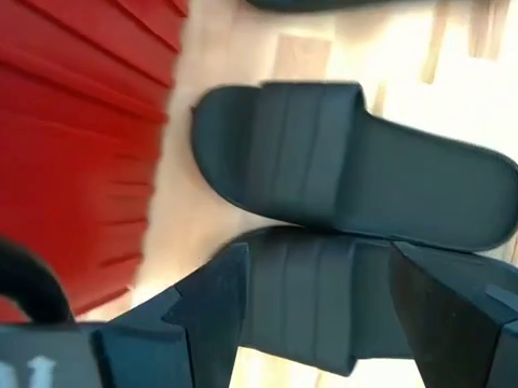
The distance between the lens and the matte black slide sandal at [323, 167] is 0.244 meters.
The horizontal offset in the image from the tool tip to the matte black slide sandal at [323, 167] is 0.014 meters right.
